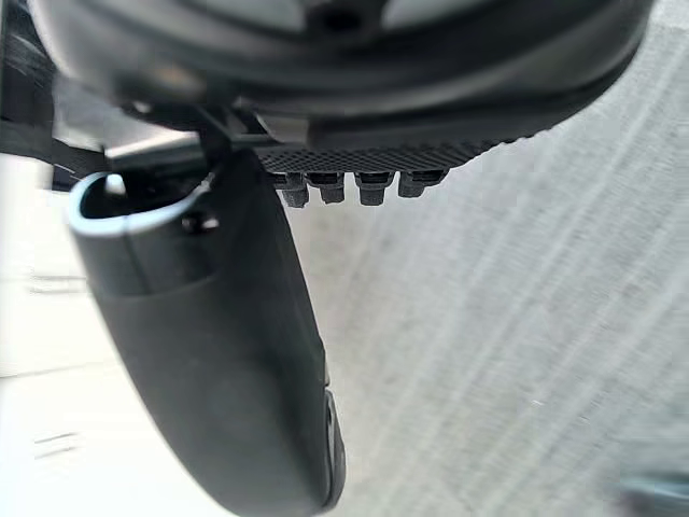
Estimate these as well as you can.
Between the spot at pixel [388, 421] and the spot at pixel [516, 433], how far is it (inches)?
approximately 11.9 in
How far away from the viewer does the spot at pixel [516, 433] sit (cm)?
approximately 60.8 cm
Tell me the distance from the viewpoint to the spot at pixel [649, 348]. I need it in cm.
approximately 48.3 cm
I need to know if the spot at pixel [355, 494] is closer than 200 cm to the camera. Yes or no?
yes
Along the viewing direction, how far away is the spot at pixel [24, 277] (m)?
approximately 1.020 m
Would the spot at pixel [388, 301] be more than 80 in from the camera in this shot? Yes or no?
no
